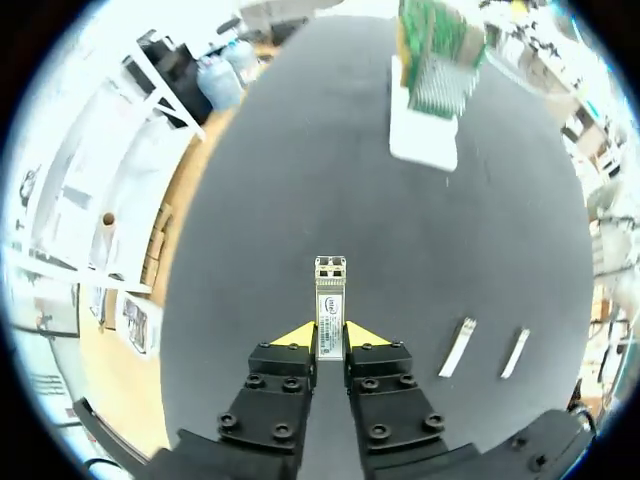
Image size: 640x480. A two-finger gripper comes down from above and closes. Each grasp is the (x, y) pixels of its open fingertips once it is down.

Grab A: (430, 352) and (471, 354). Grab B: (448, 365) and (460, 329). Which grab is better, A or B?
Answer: A

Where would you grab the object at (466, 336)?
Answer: [[440, 342], [468, 351]]

